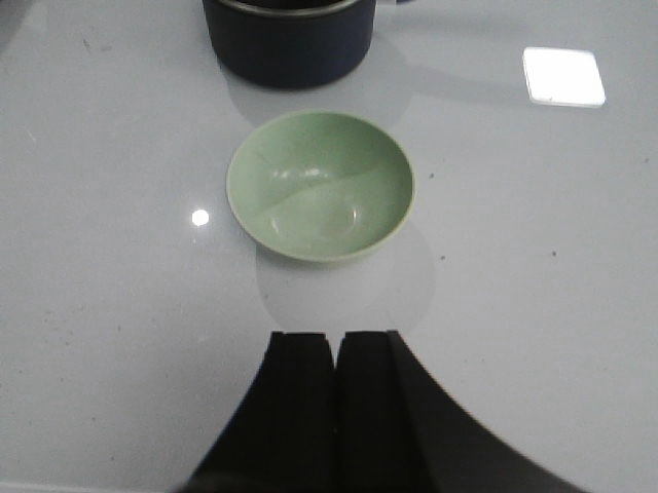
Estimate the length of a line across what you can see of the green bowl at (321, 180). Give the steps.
Actual span ≈ 13.6 cm
Edges: (227, 186), (413, 186)
Span in pixels = 413 - 227 = 186 px
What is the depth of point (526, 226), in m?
0.420
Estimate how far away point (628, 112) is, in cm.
49.1
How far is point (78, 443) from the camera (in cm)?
32.5
